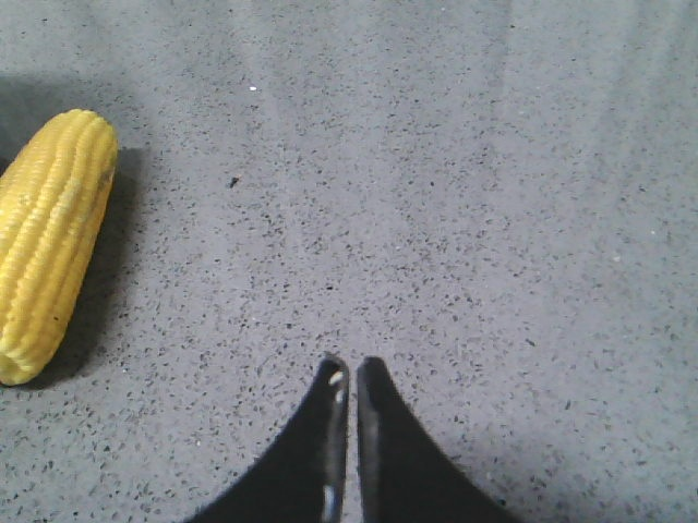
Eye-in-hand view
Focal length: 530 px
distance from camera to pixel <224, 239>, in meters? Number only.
0.273
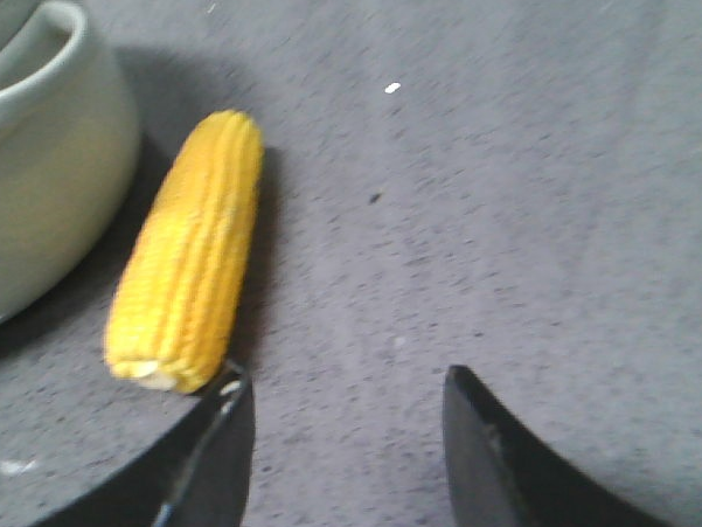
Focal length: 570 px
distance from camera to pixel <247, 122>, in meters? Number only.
0.306
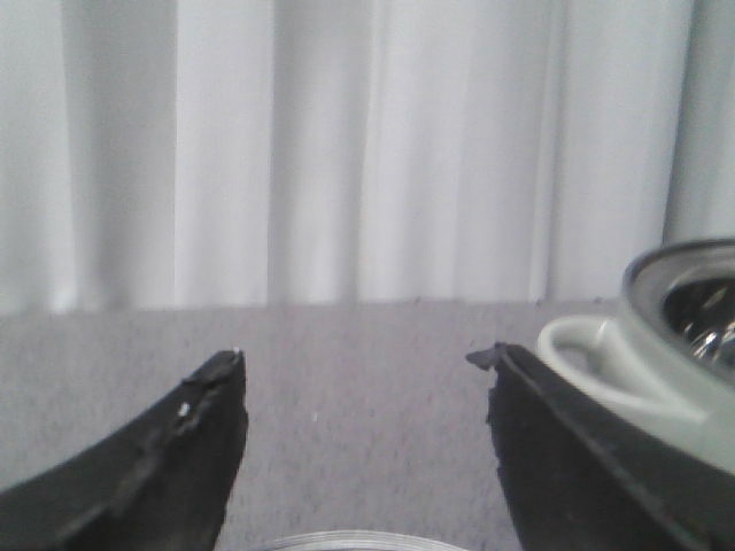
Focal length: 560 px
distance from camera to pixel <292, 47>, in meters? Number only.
0.533
